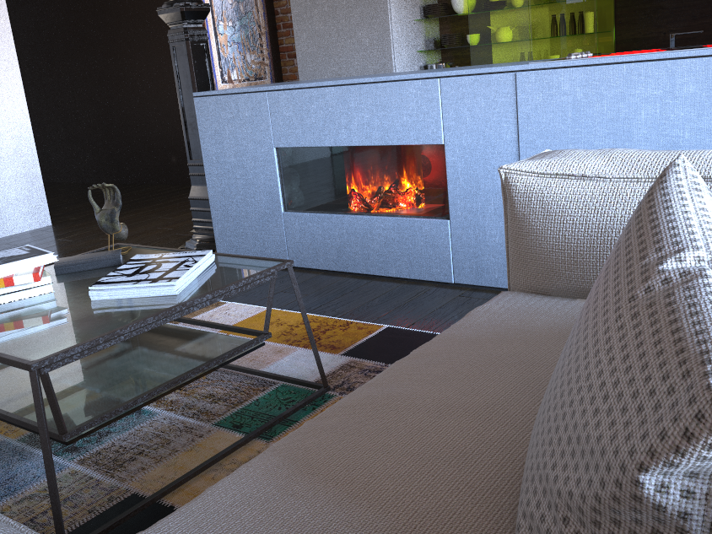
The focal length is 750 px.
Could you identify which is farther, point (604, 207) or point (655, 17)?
point (655, 17)

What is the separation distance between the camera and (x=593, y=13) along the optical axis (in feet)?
16.1

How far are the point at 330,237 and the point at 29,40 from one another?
567cm

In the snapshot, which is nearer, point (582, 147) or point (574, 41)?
point (582, 147)

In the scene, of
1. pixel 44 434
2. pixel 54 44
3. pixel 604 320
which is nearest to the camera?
pixel 604 320

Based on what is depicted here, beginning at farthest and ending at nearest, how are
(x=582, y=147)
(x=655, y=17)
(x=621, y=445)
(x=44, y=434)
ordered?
(x=655, y=17), (x=582, y=147), (x=44, y=434), (x=621, y=445)

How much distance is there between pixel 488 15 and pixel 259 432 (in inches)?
169

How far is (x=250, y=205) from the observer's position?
3560 millimetres

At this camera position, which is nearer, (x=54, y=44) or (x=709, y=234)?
(x=709, y=234)

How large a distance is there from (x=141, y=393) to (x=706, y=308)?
4.82ft

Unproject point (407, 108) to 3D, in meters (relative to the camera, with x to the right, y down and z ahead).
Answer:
(0.20, -0.62, 2.90)

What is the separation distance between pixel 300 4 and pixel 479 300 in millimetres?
3917

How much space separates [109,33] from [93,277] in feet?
17.7

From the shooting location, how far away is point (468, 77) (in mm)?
2711

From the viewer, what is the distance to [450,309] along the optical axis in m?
2.74

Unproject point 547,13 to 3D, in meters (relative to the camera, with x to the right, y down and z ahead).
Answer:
(1.32, -1.75, 5.10)

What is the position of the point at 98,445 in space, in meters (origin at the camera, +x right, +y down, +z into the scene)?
(-0.67, 0.46, 1.96)

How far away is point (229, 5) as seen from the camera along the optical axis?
6.46 meters

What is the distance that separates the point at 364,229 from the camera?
126 inches

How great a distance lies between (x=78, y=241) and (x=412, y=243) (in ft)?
8.33

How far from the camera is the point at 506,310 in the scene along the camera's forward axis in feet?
5.09

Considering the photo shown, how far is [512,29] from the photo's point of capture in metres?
5.28

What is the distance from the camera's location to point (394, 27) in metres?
5.51
